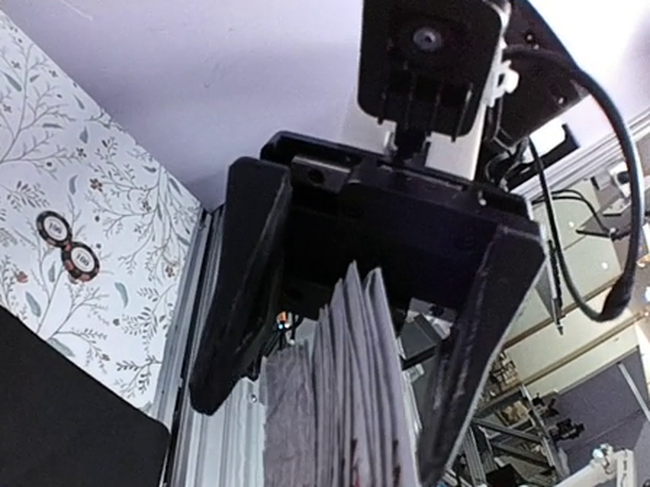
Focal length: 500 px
Along the camera's viewing axis, pixel [258, 116] is 27.2in out.
Along the camera's viewing axis, pixel [537, 73] is 7.7in out.
Along the camera's viewing axis, pixel [649, 28] is 24.9in out.
Along the camera's viewing axis, pixel [144, 423] is 15.0in out.
Along the camera's viewing axis, pixel [79, 322] is 15.0in out.
Along the camera's viewing axis, pixel [190, 454] is 15.9in out.
